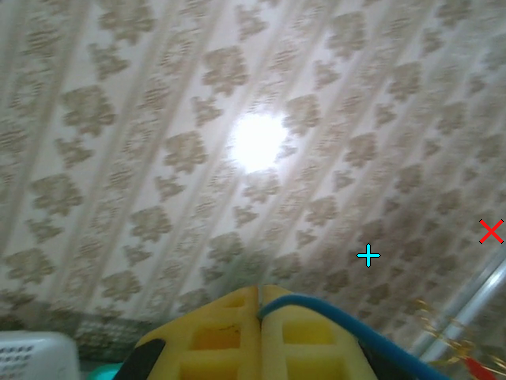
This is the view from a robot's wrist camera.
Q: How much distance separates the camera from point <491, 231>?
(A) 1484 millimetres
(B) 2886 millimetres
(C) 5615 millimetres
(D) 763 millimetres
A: D
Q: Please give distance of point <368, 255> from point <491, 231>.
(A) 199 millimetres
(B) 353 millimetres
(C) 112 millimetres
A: B
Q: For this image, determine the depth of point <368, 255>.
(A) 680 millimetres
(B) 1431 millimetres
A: A
